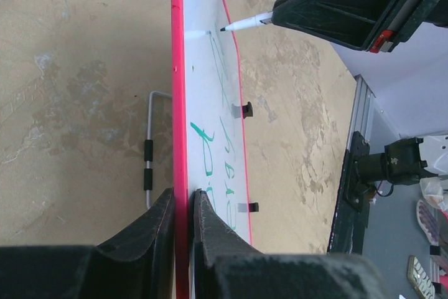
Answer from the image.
Fingertips to the white marker at <261, 20>: how far?
Something like 177 mm.
I need to know whether the board at <208, 121> is less than 100 mm from the hand's fingertips. Return a boolean.
True
